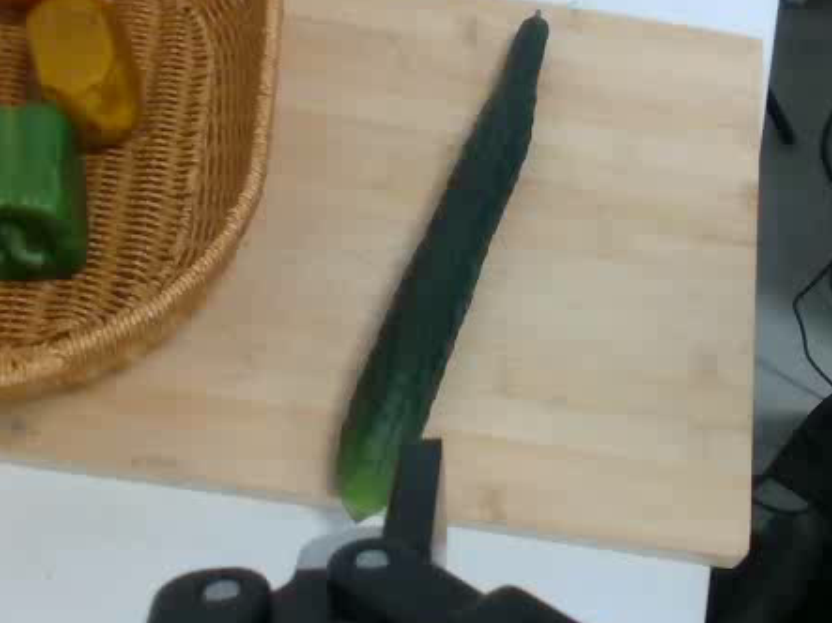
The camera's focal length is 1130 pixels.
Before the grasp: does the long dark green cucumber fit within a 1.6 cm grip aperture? No.
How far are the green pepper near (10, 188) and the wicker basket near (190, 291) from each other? 10.0 cm.
